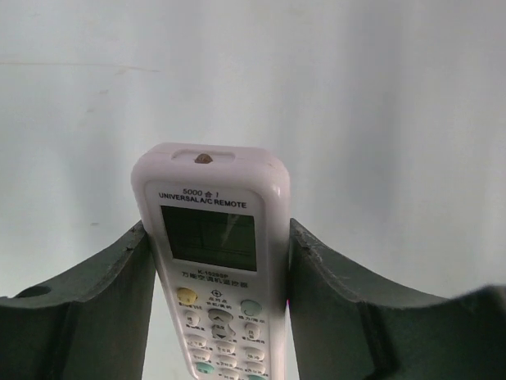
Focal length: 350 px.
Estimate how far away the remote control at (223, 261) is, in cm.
12.6
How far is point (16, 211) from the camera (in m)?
0.24
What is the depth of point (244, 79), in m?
0.29
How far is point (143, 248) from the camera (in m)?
0.12
